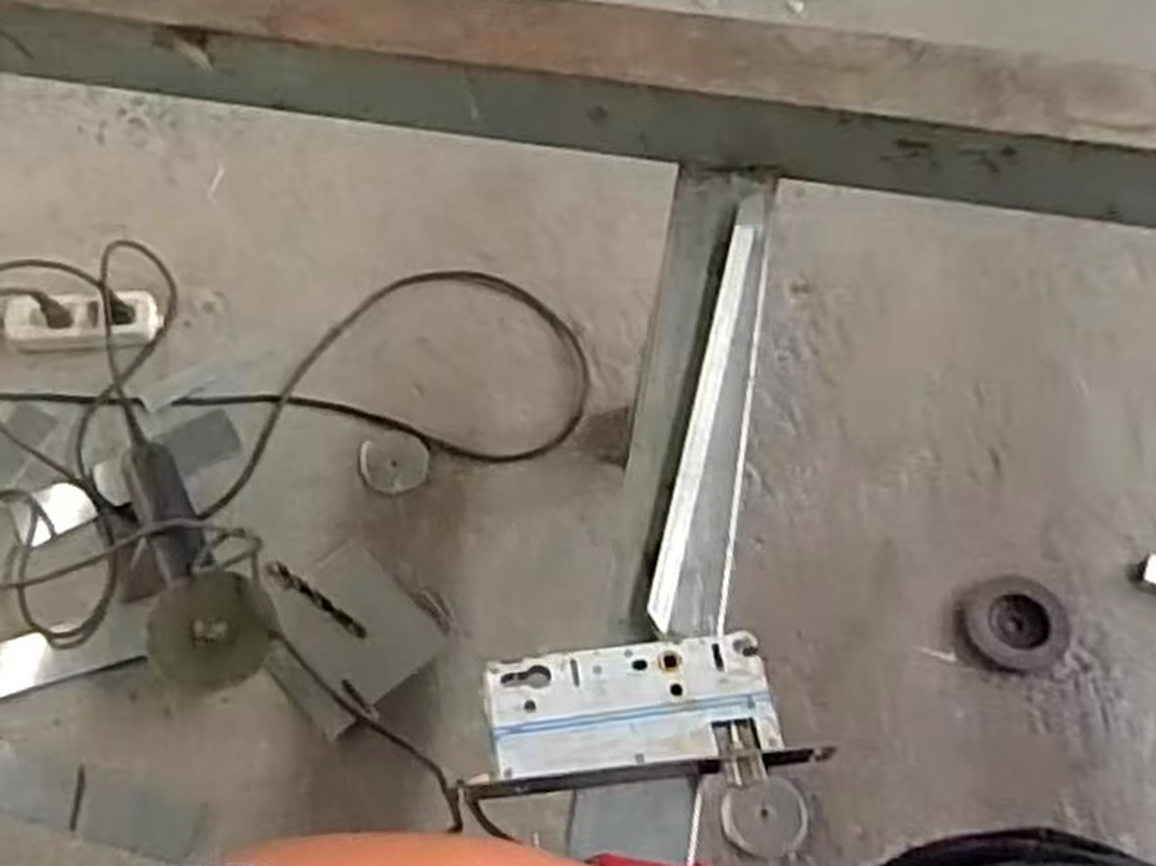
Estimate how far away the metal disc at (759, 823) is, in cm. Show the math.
Edges: (718, 818), (811, 818)
Real size ≈ 8.2 cm
Apparent size = 811 - 718 = 93 px
Focal length ≈ 1120 px
Depth = focal length × real size / apparent size = 1120 × 8.2 / 93 = 98.8 cm
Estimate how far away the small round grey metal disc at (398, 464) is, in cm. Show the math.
Edges: (356, 464), (431, 464)
Real size ≈ 7.8 cm
Apparent size = 431 - 356 = 75 px
Depth = focal length × real size / apparent size = 1120 × 7.8 / 75 = 116.5 cm
